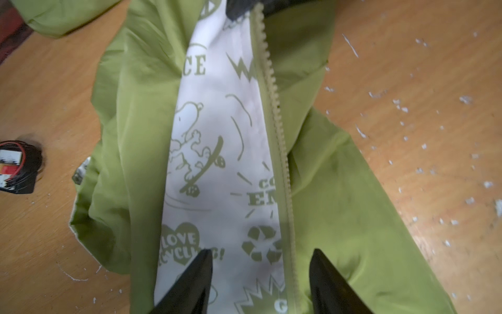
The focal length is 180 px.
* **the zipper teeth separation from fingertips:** 114 millimetres
